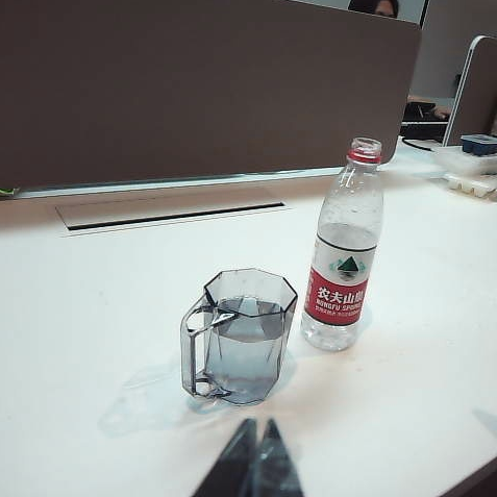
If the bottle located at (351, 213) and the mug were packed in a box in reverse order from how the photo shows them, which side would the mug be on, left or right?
right
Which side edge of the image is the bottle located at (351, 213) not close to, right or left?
left
